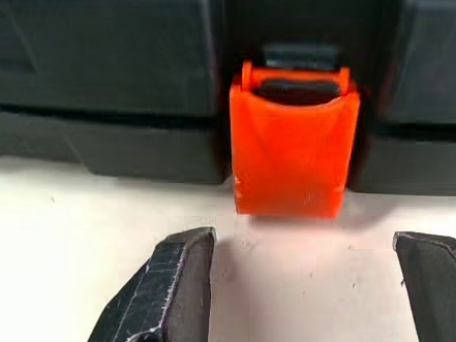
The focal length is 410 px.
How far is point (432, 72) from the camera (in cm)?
7.2
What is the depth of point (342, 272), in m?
0.113
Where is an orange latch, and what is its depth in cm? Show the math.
Pixel: (293, 151)
Edge pixels: (230, 137), (353, 146)
Size in the image = √((353 - 230)² + (146 - 137)²) = 123 px
Actual size ≈ 2.6 cm
Distance from the camera = focal length · actual size / size in the image = 410 · 2.6 / 123 = 8.7 cm
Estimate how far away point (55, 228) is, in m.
0.116
